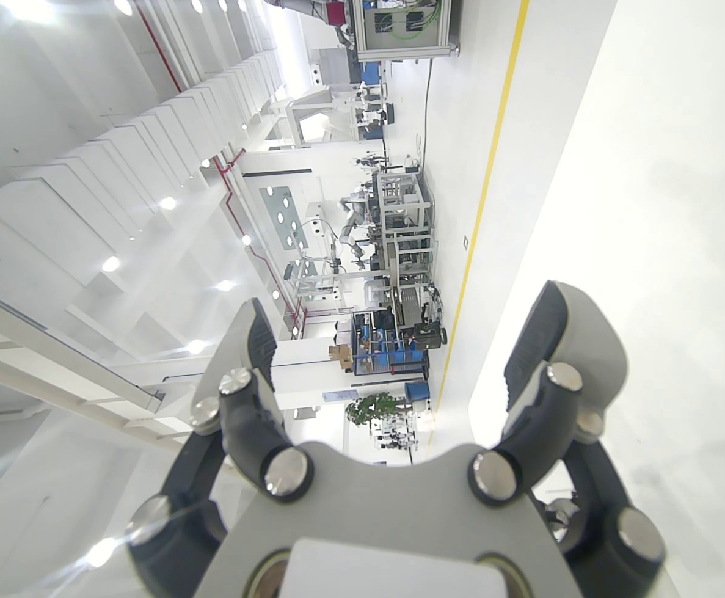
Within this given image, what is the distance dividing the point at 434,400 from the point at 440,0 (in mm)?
6028

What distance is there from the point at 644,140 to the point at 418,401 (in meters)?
6.80

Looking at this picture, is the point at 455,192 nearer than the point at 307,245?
Yes

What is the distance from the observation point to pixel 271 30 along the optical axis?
20.715ft

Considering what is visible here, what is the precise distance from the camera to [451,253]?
128.64 inches

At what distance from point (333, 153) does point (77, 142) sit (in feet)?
15.17

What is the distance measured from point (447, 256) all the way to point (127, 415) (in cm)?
483.3

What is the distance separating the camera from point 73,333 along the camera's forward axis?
401.3 cm

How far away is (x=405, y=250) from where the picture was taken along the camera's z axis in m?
4.23

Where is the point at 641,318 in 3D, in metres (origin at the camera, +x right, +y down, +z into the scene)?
(0.251, 0.018, 0.219)

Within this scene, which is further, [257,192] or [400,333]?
[257,192]

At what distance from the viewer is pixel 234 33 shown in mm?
6210

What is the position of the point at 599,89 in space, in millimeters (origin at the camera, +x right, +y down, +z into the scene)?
(245, -217, 240)

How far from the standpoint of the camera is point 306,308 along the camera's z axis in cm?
848.9

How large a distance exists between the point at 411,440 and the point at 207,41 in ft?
32.99

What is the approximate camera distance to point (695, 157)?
163 millimetres

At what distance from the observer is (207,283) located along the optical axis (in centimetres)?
637.5

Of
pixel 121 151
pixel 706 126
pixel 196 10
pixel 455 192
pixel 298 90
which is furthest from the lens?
pixel 298 90

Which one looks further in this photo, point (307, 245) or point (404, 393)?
point (307, 245)

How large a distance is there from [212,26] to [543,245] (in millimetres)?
8139

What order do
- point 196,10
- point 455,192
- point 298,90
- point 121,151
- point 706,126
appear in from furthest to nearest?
point 298,90
point 196,10
point 121,151
point 455,192
point 706,126

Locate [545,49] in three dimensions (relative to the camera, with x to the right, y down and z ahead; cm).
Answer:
(91.9, -125.1, 118.0)

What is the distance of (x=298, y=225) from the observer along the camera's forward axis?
315.66 inches
